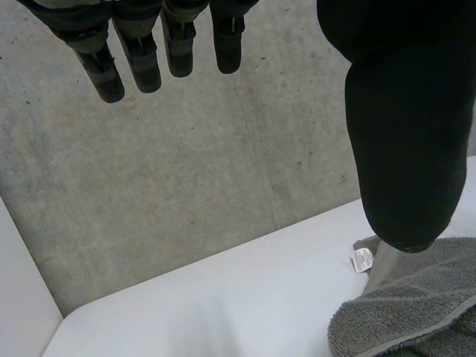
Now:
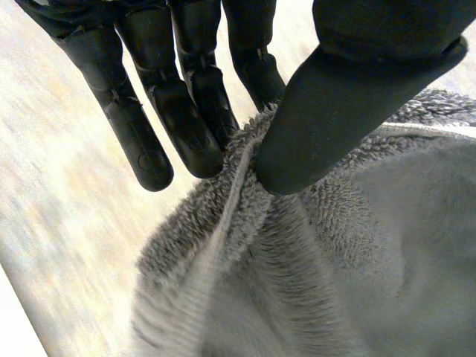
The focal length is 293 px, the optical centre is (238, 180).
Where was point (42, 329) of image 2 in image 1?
[27, 236]
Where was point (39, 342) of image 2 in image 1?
[25, 246]
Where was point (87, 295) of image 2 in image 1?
[67, 216]
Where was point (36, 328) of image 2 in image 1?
[22, 235]
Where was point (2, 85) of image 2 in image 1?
out of view
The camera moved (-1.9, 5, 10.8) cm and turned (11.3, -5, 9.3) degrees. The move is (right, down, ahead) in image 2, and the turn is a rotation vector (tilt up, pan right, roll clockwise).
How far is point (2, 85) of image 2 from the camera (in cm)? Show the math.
In image 1: out of view, so can't triangulate
Depth by eye ≈ 53.7 cm
